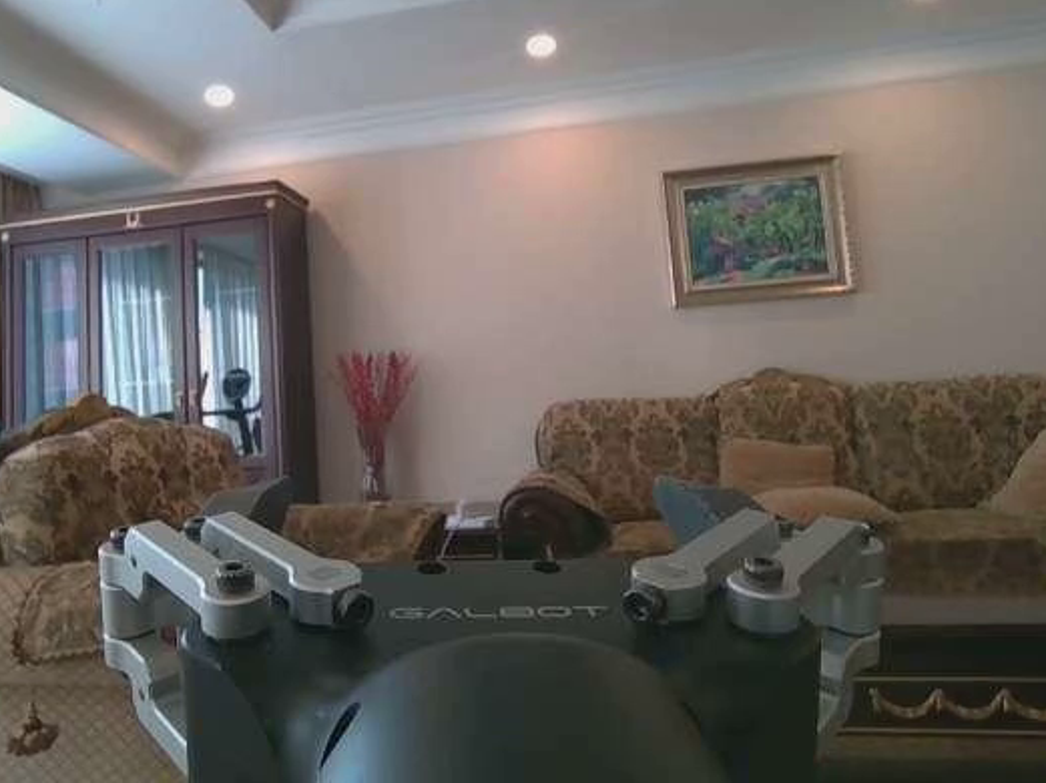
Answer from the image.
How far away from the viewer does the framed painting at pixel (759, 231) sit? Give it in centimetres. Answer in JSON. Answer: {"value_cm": 360.0}
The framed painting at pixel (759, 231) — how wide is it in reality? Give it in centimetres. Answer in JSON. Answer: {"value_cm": 76.7}
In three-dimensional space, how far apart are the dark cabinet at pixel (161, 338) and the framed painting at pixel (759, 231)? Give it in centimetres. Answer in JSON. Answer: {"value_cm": 283.9}
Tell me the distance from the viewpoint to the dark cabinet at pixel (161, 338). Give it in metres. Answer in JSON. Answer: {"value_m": 3.777}
